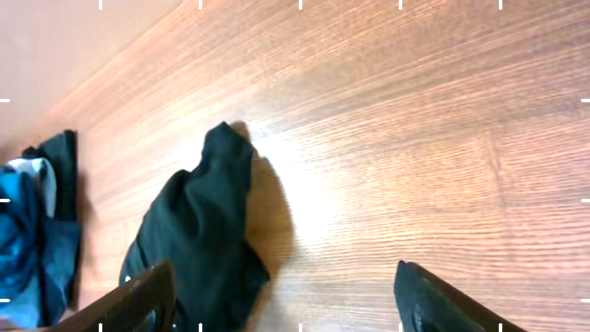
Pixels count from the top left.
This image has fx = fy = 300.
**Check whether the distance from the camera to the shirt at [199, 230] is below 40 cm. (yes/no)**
yes

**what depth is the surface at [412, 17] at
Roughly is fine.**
Estimated at 25 cm.

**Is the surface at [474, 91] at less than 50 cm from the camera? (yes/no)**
yes

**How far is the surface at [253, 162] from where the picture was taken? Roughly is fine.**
It's 33 cm away.

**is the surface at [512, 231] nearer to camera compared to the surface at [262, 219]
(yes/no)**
yes

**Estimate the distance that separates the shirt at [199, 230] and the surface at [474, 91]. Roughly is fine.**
The distance is about 26 cm.

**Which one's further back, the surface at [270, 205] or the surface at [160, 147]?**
The surface at [160, 147] is farther.

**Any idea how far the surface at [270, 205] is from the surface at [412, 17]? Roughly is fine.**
I'd say 22 cm.

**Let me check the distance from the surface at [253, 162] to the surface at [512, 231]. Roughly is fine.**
roughly 24 cm

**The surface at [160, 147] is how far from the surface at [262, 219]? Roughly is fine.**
Approximately 20 cm.

